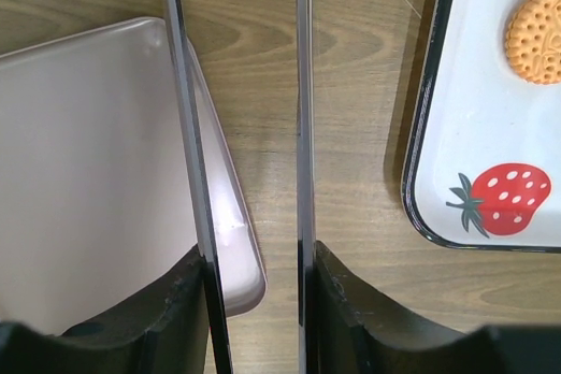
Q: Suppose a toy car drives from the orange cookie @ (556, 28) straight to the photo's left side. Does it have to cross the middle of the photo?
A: yes
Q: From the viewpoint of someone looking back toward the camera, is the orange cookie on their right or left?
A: left
